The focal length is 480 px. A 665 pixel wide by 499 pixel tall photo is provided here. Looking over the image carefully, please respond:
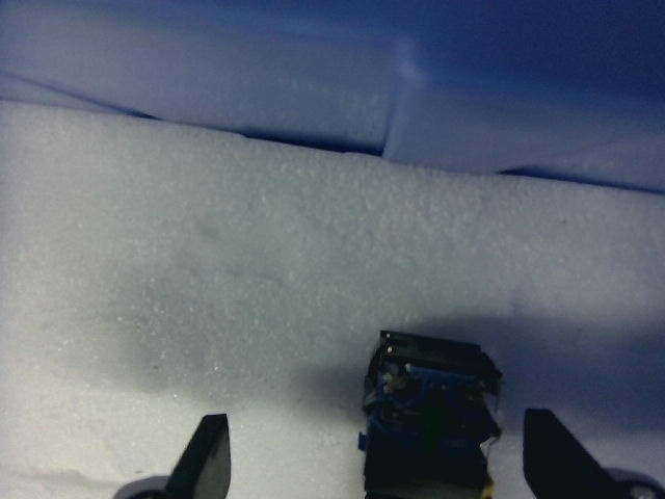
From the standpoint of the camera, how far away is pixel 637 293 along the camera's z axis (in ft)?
0.492

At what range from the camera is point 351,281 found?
0.518 feet

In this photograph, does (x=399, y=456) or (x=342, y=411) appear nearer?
(x=399, y=456)

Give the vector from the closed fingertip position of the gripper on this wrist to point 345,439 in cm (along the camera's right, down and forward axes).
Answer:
(-0.9, 0.7, 0.4)

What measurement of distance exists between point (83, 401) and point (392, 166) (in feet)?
0.451

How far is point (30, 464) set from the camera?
17.8 cm

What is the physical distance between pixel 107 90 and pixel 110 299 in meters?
0.083

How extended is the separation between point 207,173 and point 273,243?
0.032m

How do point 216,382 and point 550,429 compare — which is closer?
point 550,429

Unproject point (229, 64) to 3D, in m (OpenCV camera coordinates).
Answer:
(-0.015, -0.026, 0.068)

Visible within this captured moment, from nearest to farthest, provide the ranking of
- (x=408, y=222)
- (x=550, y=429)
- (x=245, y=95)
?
(x=245, y=95), (x=550, y=429), (x=408, y=222)

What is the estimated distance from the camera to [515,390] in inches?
6.18

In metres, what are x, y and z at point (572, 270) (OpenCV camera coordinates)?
(0.074, 0.007, 0.151)

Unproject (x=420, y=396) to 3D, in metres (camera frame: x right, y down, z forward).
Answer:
(0.023, 0.041, 0.132)

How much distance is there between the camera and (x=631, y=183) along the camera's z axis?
135mm

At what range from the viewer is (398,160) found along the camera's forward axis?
0.144 m

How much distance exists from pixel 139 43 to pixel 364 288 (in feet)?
0.354

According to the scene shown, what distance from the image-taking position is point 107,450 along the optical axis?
0.174 m

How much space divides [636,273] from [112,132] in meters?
0.175

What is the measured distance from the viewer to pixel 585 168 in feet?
0.390

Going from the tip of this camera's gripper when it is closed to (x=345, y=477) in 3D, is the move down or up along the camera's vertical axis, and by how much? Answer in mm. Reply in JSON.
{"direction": "down", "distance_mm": 20}

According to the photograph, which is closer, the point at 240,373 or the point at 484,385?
the point at 484,385

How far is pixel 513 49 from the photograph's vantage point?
0.049m

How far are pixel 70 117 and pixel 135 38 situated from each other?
118mm

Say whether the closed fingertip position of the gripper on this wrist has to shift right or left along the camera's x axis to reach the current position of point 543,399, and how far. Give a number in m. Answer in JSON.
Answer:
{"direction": "right", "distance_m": 0.056}

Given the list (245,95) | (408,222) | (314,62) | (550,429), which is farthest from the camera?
(408,222)

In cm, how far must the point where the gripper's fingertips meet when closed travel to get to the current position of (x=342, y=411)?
1.1
